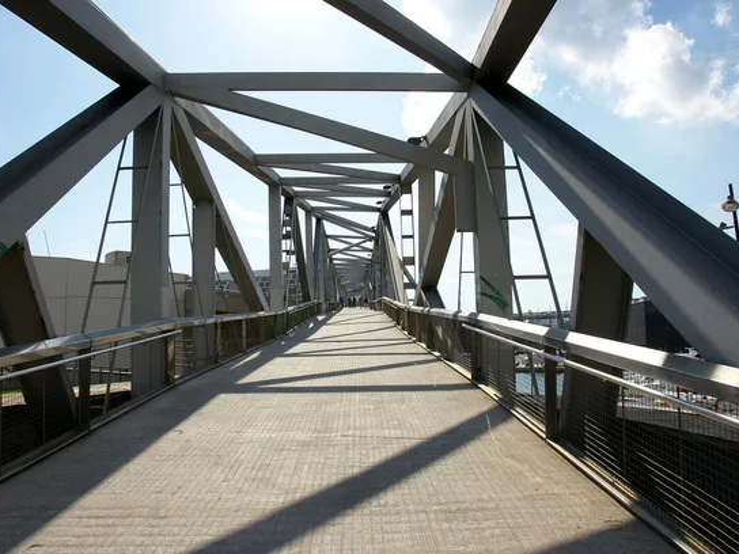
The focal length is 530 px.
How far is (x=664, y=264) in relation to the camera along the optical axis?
9.48ft

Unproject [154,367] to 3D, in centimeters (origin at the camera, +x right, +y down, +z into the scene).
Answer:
(-223, 94, 544)

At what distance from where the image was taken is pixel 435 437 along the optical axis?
11.8 ft

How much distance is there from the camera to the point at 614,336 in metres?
3.98

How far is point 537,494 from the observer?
8.48 ft

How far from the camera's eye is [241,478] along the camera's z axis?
2821 mm

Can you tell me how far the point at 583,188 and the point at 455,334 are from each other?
3.21 metres

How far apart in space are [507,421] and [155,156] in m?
5.53

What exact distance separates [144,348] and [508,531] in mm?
4155

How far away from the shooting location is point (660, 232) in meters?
3.16

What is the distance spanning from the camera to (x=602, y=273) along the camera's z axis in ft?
13.0

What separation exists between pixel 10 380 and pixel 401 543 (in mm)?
2657

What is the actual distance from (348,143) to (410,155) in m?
1.06

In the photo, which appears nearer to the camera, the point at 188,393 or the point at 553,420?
the point at 553,420

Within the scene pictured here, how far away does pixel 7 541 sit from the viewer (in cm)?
212

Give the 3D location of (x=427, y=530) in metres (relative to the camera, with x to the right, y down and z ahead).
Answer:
(0.24, 1.06, 2.23)

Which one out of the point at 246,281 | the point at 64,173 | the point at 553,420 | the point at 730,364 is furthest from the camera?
the point at 246,281

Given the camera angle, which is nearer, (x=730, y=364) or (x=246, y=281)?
(x=730, y=364)

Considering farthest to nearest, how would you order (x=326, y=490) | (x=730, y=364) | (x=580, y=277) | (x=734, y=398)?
1. (x=580, y=277)
2. (x=326, y=490)
3. (x=730, y=364)
4. (x=734, y=398)

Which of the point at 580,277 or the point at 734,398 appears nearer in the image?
the point at 734,398

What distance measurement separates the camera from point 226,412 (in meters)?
4.43

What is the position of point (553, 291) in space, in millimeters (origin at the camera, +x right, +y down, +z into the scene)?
(2014, 156, 5880)

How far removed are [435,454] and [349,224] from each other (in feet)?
85.3
